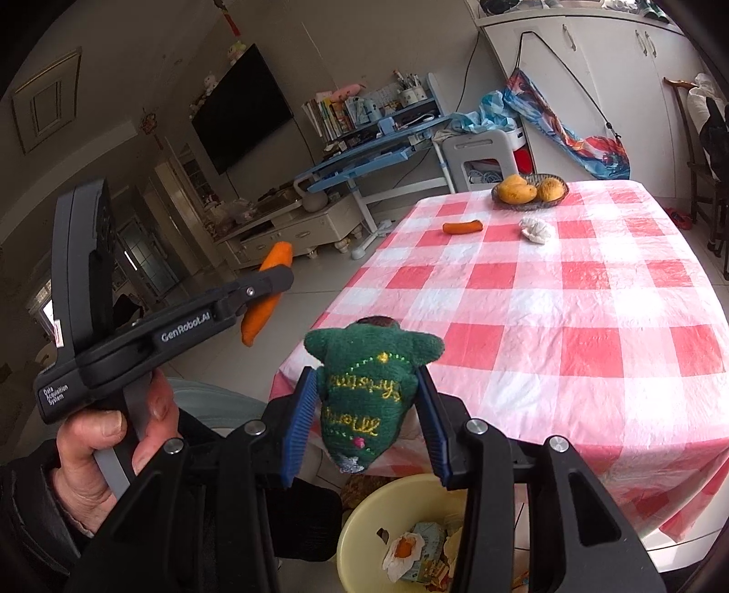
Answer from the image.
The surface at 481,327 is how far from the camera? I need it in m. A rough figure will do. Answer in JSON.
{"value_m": 0.25}
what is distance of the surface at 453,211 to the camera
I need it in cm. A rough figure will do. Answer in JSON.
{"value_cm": 49}
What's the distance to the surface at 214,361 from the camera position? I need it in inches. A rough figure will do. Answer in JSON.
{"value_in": 59}
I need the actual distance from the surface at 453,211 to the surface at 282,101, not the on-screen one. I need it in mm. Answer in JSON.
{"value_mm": 1750}
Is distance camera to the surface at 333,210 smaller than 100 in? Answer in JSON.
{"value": true}
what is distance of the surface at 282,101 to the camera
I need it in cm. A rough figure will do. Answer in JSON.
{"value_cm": 149}
